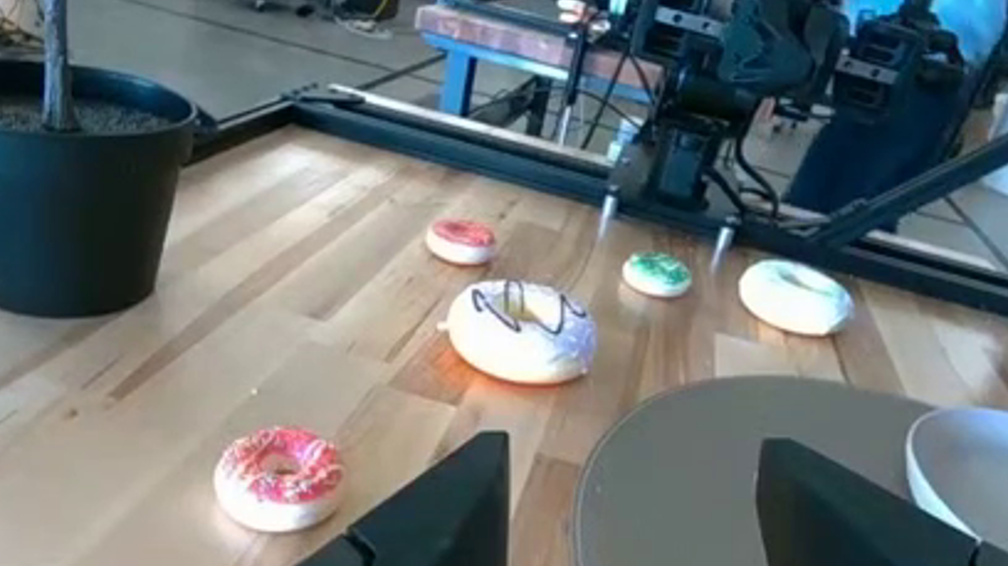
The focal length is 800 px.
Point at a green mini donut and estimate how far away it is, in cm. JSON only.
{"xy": [660, 273], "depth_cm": 59.2}
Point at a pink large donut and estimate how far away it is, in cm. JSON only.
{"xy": [287, 488], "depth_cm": 29.6}
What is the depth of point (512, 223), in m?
0.657
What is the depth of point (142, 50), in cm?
332.2
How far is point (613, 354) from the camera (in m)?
0.486
